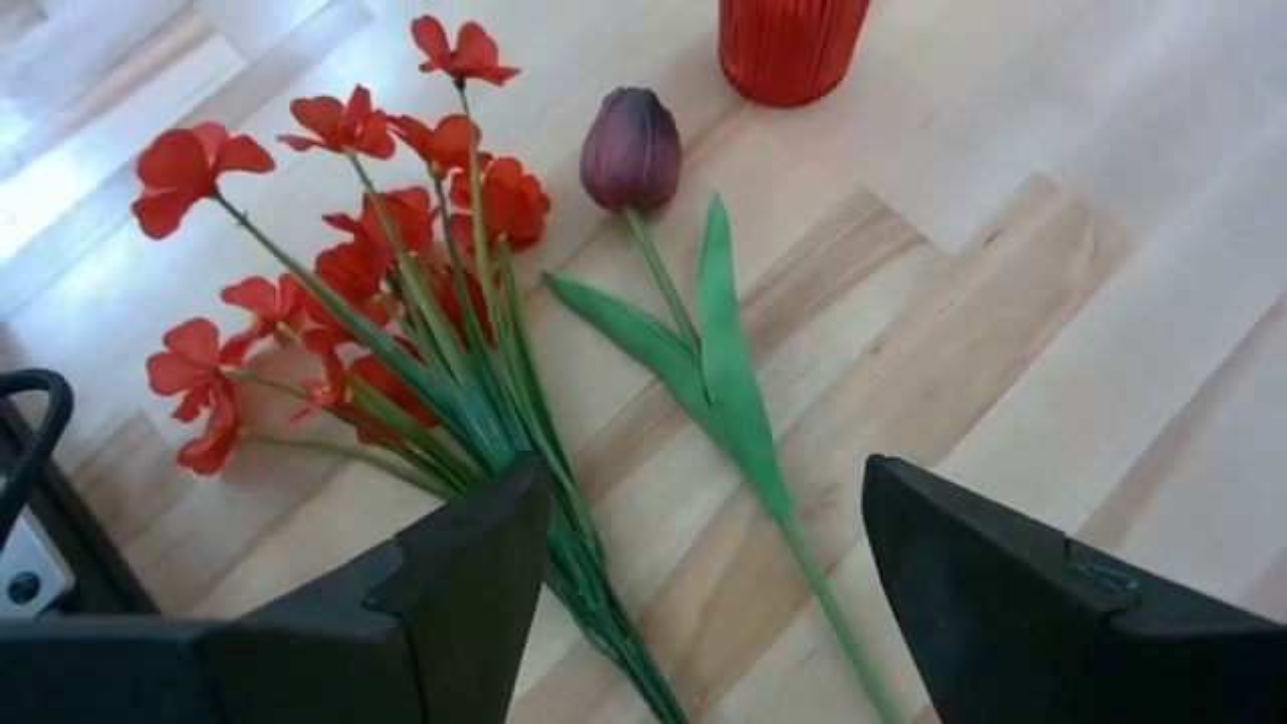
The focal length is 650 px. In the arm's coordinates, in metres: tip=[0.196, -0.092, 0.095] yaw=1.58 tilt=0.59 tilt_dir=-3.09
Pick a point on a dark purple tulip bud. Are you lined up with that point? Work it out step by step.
Dark purple tulip bud: pixel (632, 153)
Spot straight below the gripper: (690, 504)
Gap right in the image: about -0.018 m
Gap up in the image: about 0.114 m
Image right, in the arm's axes = (cos(yaw), sin(yaw)) = (cos(1.58), sin(1.58)) = (-0.009, 1.000)
Image up, in the arm's axes = (-sin(yaw), cos(yaw)) = (-1.000, -0.009)
Move = gap right * image right + gap up * image up = -0.018 * (-0.009, 1.000) + 0.114 * (-1.000, -0.009) = (-0.114, -0.019) m
Target = tip + move = (0.196, -0.092) + (-0.114, -0.019) = (0.082, -0.111) m
Length of the move = sqrt((-0.114)^2 + (-0.019)^2) = 0.116 m
Lined up (within 0.02 m)? 0.116 >= 0.02, so no
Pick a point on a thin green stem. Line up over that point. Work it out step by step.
Thin green stem: pixel (869, 680)
Spot straight below the gripper: (690, 504)
Gap right in the image: about 0.055 m
Gap up in the image: about -0.054 m
Image right, in the arm's axes = (cos(yaw), sin(yaw)) = (cos(1.58), sin(1.58)) = (-0.009, 1.000)
Image up, in the arm's axes = (-sin(yaw), cos(yaw)) = (-1.000, -0.009)
Move = gap right * image right + gap up * image up = 0.055 * (-0.009, 1.000) + (-0.054) * (-1.000, -0.009) = (0.054, 0.055) m
Target = tip + move = (0.196, -0.092) + (0.054, 0.055) = (0.250, -0.037) m
Length of the move = sqrt(0.054^2 + 0.055^2) = 0.077 m
Already lined up (within 0.02 m)? 0.077 >= 0.02, so no
